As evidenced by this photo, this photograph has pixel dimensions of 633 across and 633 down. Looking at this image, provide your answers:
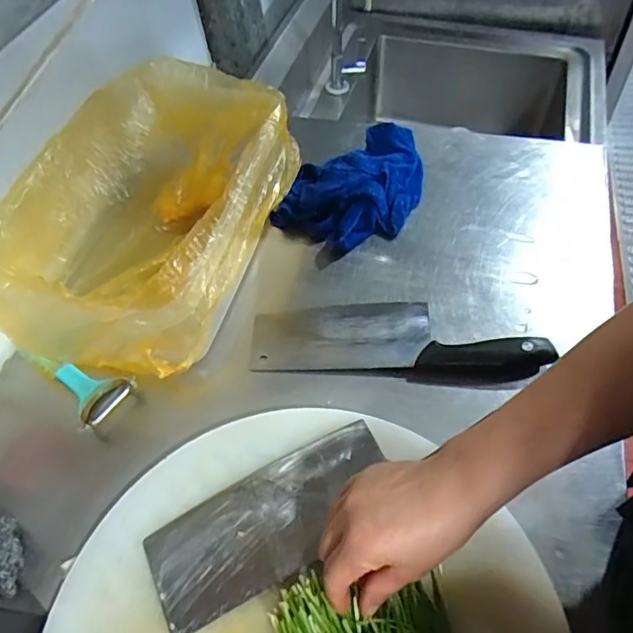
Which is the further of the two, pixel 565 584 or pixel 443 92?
pixel 443 92

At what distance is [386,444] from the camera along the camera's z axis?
437 mm

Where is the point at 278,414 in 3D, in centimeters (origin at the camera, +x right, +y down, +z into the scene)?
(-3.5, 8.9, 46.9)

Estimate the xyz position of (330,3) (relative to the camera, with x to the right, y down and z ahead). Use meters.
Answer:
(0.025, -0.554, 0.912)

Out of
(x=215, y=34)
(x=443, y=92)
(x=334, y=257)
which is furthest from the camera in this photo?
(x=443, y=92)

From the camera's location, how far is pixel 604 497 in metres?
0.422

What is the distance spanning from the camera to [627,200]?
206.6cm

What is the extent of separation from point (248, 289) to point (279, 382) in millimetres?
128

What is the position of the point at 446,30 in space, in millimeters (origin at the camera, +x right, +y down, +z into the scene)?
(295, -646, 1164)

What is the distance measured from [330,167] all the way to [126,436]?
1.245ft

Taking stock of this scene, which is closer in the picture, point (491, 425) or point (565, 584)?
point (491, 425)

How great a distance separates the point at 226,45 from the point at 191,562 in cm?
79.5

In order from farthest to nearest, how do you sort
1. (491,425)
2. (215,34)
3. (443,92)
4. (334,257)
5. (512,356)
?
(443,92) → (215,34) → (334,257) → (512,356) → (491,425)

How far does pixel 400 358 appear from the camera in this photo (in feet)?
1.645

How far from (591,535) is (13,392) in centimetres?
57.7

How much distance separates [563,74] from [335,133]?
71.4 cm

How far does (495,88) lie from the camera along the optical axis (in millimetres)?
1238

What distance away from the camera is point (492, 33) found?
1.160 metres

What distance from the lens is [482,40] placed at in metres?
1.148

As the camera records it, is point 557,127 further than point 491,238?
Yes

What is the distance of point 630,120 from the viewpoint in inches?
93.90

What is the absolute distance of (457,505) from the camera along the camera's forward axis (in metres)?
0.309
